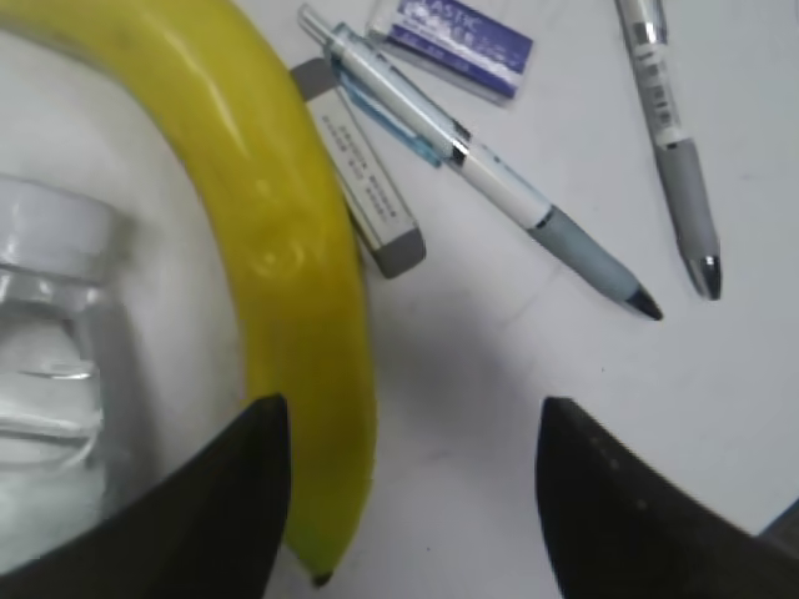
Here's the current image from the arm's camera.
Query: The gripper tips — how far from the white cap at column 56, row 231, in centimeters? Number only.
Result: 9
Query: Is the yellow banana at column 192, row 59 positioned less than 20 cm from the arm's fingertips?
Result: yes
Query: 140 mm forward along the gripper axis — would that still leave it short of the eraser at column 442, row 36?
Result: no
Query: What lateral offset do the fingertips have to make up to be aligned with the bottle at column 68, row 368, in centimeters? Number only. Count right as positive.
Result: -9
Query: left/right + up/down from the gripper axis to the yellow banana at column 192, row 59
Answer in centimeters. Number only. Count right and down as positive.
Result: (-5, -7)
